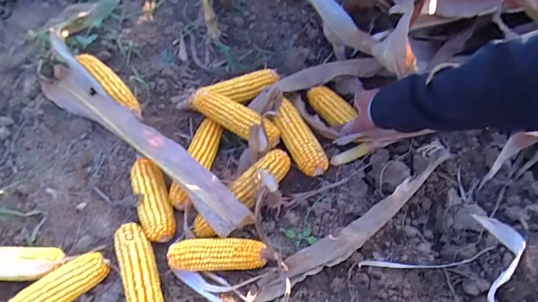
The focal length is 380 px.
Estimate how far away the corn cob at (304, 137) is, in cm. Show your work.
Edge pixels: (278, 107), (322, 173)
Actual size ≈ 14.4 cm
Size in the image = √((322 - 278)² + (173 - 107)²) = 79 px
Depth = focal length × actual size / size in the image = 380 × 14.4 / 79 = 69.3 cm
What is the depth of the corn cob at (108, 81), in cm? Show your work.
Edge pixels: (84, 53), (141, 115)
Actual size ≈ 17.2 cm
Size in the image = √((141 - 84)² + (115 - 53)²) = 84 px
Depth = focal length × actual size / size in the image = 380 × 17.2 / 84 = 77.8 cm
